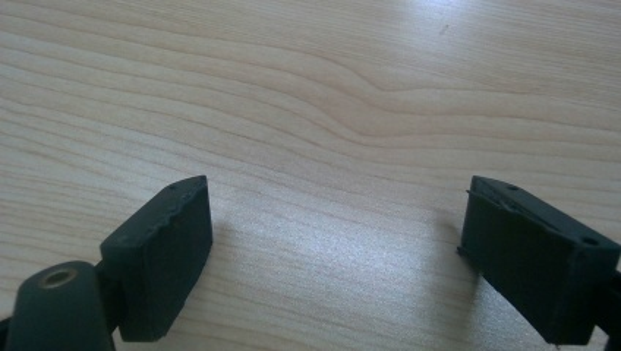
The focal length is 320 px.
* **distance camera to point column 230, row 211:** 0.109 metres
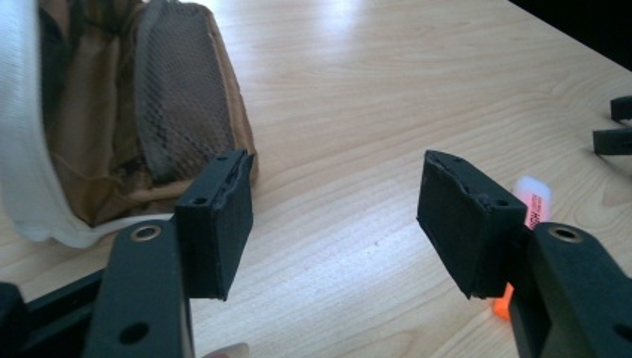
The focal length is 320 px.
* **distance camera to point column 523, row 132:** 0.313 metres
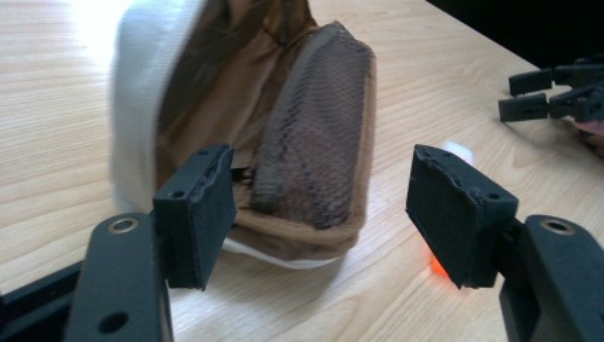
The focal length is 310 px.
* **distance camera to point column 74, row 60:** 0.227 metres
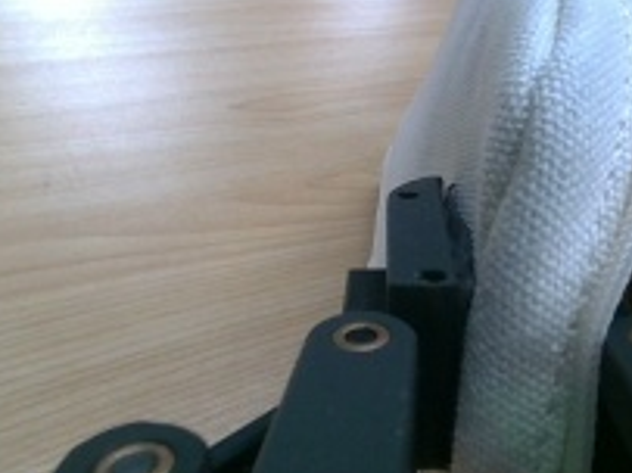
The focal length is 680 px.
* **distance camera to point column 281, row 353:** 0.216 metres
